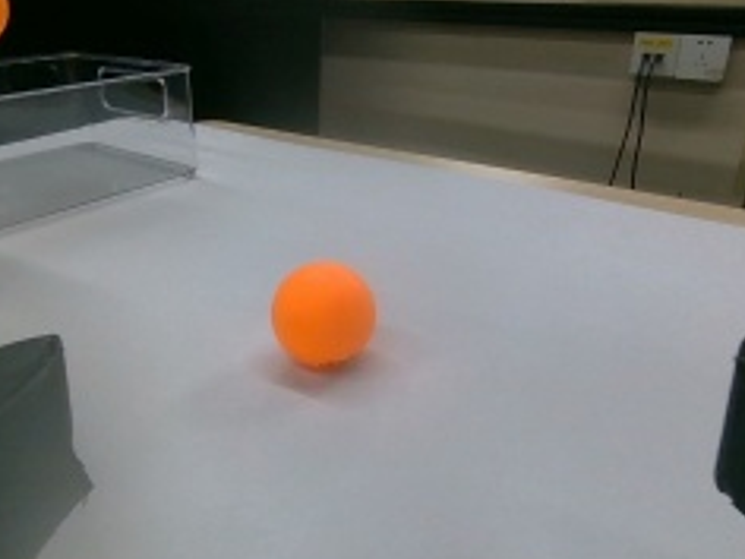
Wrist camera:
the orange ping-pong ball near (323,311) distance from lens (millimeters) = 245
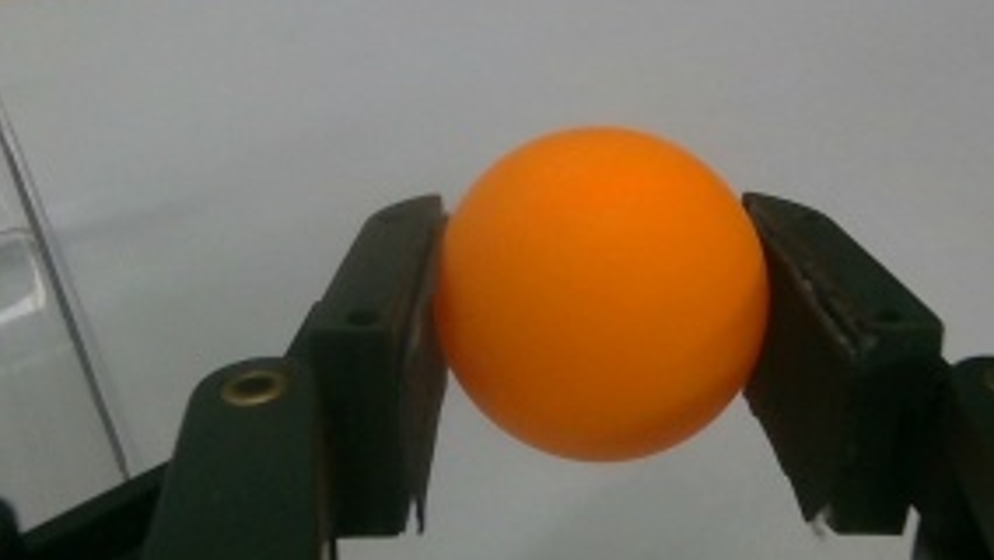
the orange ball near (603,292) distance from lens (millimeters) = 68
